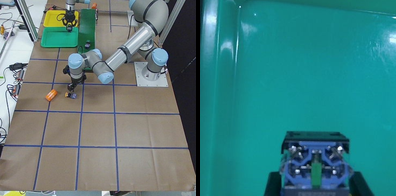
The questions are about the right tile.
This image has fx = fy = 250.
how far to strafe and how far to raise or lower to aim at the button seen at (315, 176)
Left: 2 mm, then up: 19 mm
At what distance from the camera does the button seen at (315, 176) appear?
132 mm
